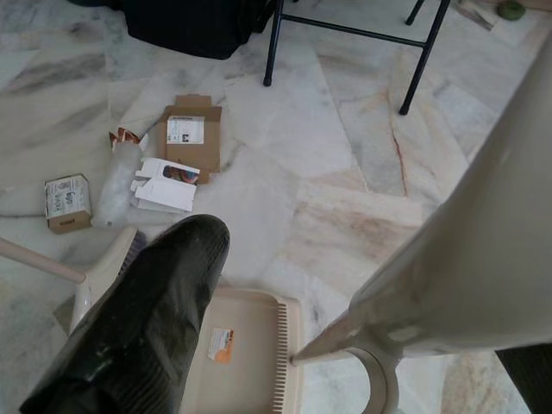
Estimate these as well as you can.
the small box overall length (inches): 5.2
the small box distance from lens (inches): 30.5
